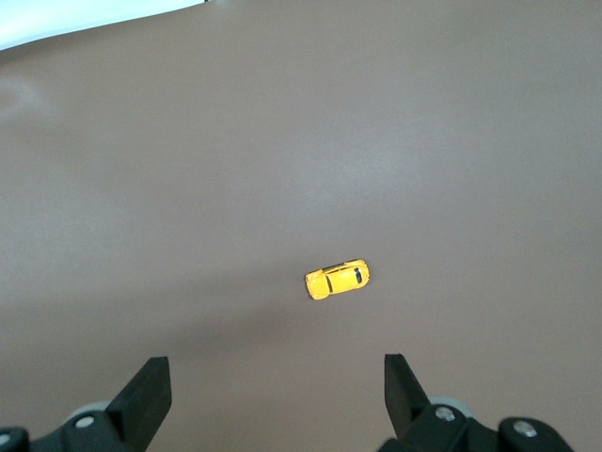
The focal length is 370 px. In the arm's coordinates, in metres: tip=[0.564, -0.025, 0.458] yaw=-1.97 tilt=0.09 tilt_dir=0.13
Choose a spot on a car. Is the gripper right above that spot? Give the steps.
Car: pixel (340, 278)
Going straight down, the gripper lands at: (307, 252)
Error right in the picture ≈ 0.053 m
Error up in the picture ≈ -0.041 m
Picture right, in the arm's axes = (cos(yaw), sin(yaw)) = (cos(-1.97), sin(-1.97)) = (-0.389, -0.921)
Picture up, in the arm's axes = (-sin(yaw), cos(yaw)) = (0.921, -0.389)
Move = error right × picture right + error up × picture up = 0.053 × (-0.389, -0.921) + (-0.041) × (0.921, -0.389) = (-0.058, -0.033) m
Target = tip + move = (0.564, -0.025) + (-0.058, -0.033) = (0.506, -0.058) m
Length of the move = √((-0.058)² + (-0.033)²) = 0.067 m
Lined up (within 0.02 m)? 0.067 ≥ 0.02, so no
